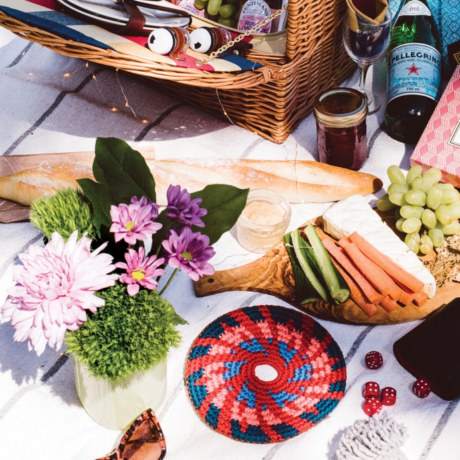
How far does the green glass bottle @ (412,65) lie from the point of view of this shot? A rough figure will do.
about 145 cm
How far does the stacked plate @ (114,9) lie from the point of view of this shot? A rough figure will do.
about 140 cm
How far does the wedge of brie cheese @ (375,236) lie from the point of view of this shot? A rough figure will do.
about 127 cm
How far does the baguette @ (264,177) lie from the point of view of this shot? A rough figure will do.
about 139 cm
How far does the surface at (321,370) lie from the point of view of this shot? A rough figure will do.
about 119 cm
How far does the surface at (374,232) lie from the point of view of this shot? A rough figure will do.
about 128 cm
